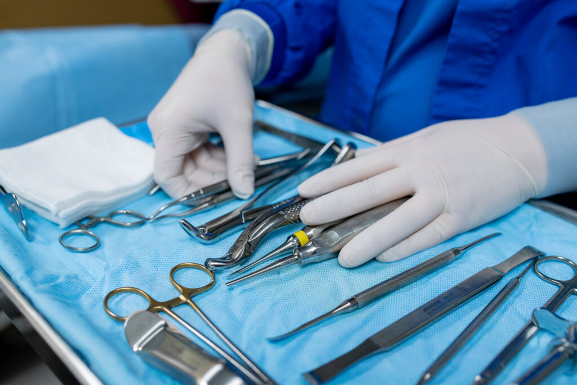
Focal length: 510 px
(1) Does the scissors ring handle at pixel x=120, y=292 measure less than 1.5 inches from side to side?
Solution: yes
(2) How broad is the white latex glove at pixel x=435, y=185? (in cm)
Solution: around 8.7 centimetres
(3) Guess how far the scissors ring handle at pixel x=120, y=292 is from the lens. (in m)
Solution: around 0.328 metres
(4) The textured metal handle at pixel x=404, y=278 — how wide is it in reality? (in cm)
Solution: around 0.8 centimetres
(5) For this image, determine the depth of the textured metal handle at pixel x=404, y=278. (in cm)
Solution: around 33.9 centimetres
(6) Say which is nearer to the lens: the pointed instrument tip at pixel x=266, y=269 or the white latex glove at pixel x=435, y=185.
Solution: the pointed instrument tip
